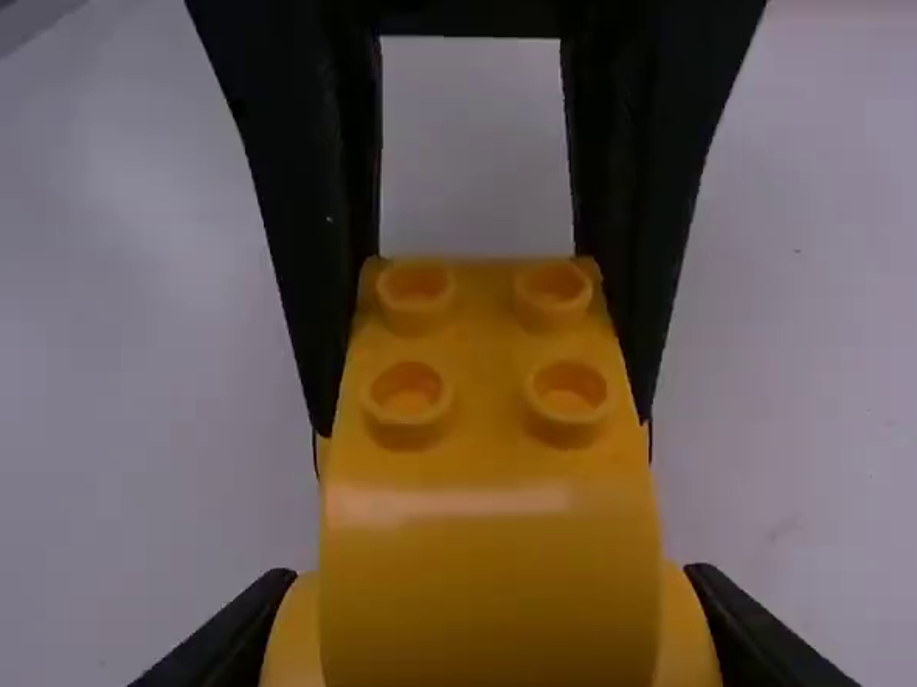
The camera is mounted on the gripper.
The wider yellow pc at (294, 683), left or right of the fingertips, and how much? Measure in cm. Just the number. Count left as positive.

2.2

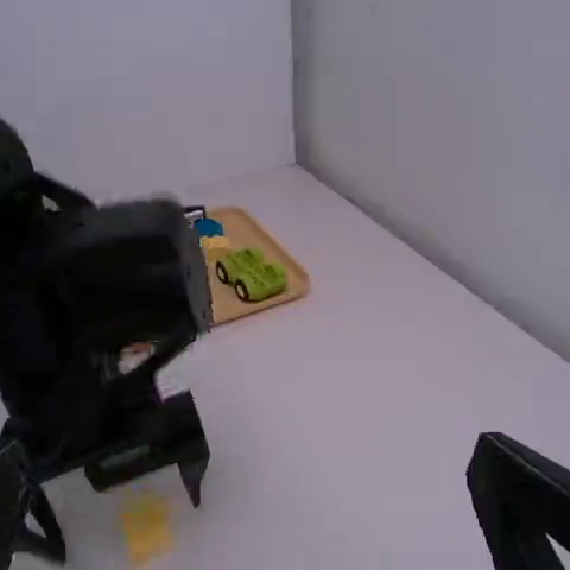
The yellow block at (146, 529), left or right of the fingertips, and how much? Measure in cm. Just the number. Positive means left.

8.0

